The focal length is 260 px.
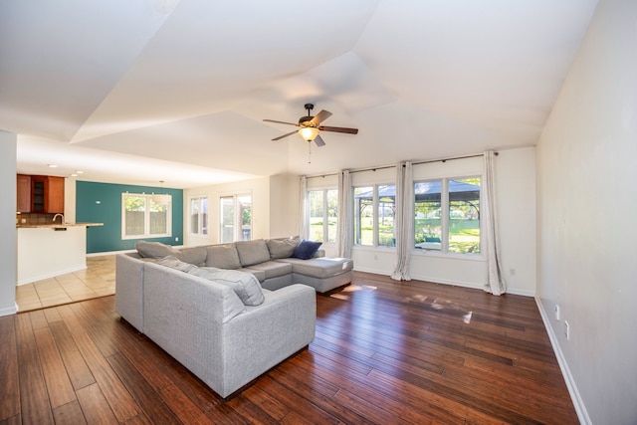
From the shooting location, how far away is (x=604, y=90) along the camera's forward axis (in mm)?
1443

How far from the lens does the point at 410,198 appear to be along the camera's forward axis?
554cm

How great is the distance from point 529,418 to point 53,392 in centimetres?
344

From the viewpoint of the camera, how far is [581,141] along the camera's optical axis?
1837 millimetres

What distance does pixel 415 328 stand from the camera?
122 inches

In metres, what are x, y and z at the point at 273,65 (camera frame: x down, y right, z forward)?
(-1.40, -0.43, 2.44)

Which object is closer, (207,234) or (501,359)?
(501,359)

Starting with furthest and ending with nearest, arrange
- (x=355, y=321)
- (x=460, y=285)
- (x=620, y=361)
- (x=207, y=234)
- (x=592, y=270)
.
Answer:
(x=207, y=234) > (x=460, y=285) > (x=355, y=321) > (x=592, y=270) > (x=620, y=361)

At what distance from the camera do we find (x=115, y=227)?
863cm

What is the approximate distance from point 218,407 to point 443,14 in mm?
3102

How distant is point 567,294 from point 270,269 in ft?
11.8

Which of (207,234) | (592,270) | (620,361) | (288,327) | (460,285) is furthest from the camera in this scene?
(207,234)

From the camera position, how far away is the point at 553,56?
1955 mm

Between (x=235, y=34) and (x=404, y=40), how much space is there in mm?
1354

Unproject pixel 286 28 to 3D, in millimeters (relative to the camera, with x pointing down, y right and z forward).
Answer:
(-1297, -228, 1812)

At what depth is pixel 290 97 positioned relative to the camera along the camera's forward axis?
3.70 meters

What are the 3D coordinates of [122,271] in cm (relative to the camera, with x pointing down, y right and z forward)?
(74, -245, 322)

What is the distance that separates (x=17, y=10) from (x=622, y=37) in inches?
115

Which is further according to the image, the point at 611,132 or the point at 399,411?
the point at 399,411

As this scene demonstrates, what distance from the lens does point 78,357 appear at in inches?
95.0

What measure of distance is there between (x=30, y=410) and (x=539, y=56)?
14.8 feet

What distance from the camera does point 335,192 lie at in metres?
7.16

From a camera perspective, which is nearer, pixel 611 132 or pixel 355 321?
pixel 611 132
